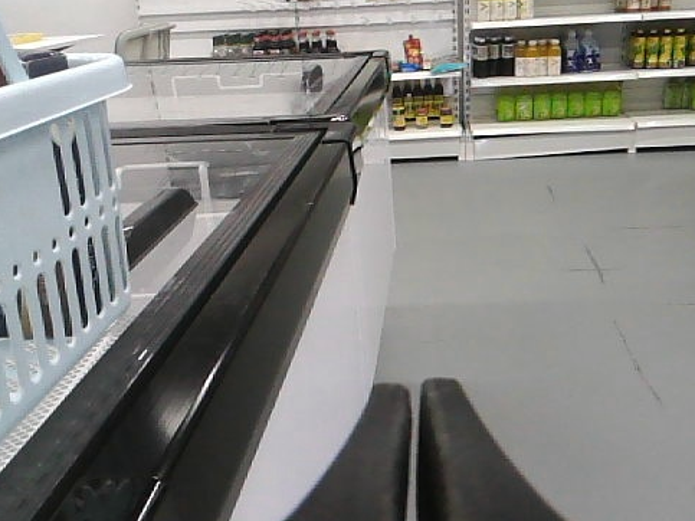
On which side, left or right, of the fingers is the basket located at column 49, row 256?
left
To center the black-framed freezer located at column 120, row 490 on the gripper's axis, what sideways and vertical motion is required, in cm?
11.4 cm to the left and 12.0 cm down
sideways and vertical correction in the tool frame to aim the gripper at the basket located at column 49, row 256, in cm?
16.9 cm to the left and 5.5 cm down
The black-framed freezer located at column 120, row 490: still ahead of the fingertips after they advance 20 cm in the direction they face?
no
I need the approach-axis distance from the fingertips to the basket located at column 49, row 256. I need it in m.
about 0.215 m
